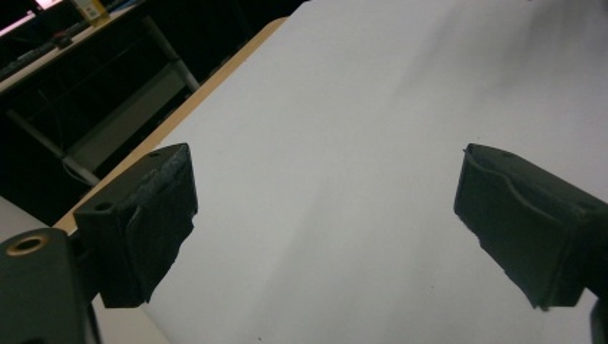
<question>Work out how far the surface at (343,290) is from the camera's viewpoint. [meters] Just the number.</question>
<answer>0.18</answer>
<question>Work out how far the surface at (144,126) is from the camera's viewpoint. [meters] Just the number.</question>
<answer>1.70</answer>
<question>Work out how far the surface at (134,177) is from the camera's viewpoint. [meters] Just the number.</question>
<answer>0.08</answer>
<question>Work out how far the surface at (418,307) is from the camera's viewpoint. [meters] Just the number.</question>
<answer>0.16</answer>
